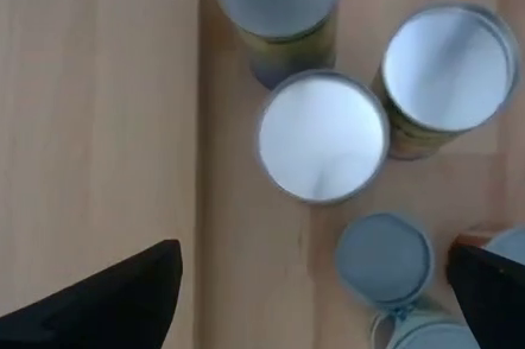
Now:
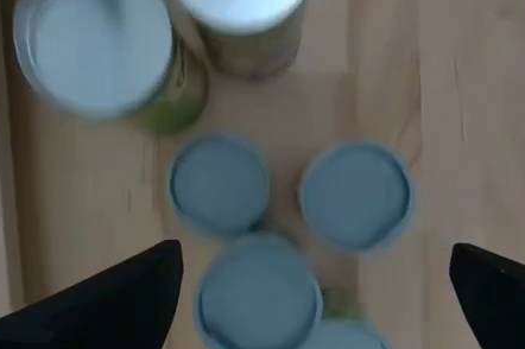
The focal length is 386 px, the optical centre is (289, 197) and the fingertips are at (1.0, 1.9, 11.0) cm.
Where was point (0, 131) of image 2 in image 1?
[196, 204]
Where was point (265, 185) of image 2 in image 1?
[426, 263]
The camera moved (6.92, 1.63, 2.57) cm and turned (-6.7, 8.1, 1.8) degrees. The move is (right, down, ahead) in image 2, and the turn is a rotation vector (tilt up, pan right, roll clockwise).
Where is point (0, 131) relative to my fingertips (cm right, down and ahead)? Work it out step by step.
Match in image 1: (196, 204)
Lens distortion: small
Without the rotation = (196, 204) rotated by (6.7, -8.1, -1.8) degrees = (135, 162)
Shift in x = 135 - 0 = 135 px
Pixels from centre = 135 - 289 = -154 px
Depth = (focal length · move right - pixels from centre · move ahead) / shift = (386 · 6.92 - (-154) · 2.57) / 135 = (2671.12 - (-395.78)) / 135 = 3066.9 / 135 = 22.7 cm
Right of the camera ≈ -17.2 cm
Down from the camera ≈ -4.0 cm
Offset = (right, down, depth) - fingertips = (-17.2, -4.0, 22.7) - (1.0, 1.9, 11.0) = (-18.2, -5.9, 11.7) cm
Between the fingers? no
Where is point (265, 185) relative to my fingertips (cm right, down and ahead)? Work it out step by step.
Match in image 1: (426, 263)
Lens distortion: small
Without the rotation = (426, 263) rotated by (6.7, -8.1, -1.8) degrees = (367, 212)
Shift in x = 367 - 265 = 102 px
Pixels from centre = 367 - 289 = 78 px
Depth = (focal length · move right - pixels from centre · move ahead) / shift = (386 · 6.92 - 78 · 2.57) / 102 = (2671.12 - 200.46) / 102 = 2470.66 / 102 = 24.2 cm
Right of the camera = (x - centre x) · depth / focal length = (265 - 289) · 24.2 / 386 = -1.5 cm
Down from the camera = (y - centre y) · depth / focal length = (185 - 197) · 24.2 / 386 = -0.8 cm
Offset = (right, down, depth) - fingertips = (-1.5, -0.8, 24.2) - (1.0, 1.9, 11.0) = (-2.5, -2.7, 13.2) cm
Between the fingers? no
